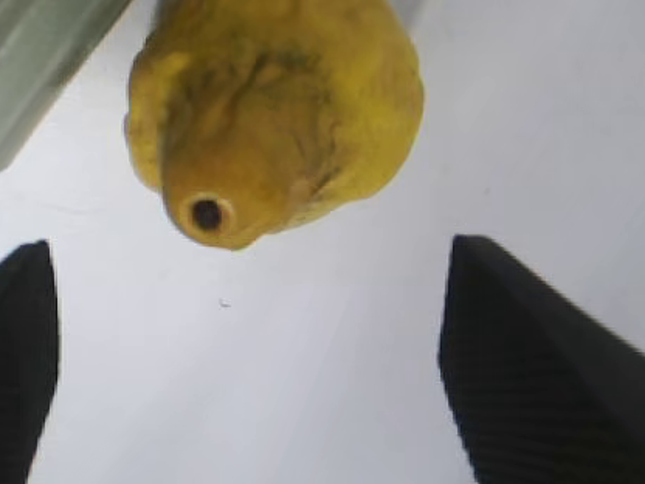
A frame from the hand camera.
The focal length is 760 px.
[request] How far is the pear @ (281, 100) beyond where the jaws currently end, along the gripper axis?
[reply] roughly 36 mm
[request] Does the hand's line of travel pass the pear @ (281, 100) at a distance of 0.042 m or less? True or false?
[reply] true
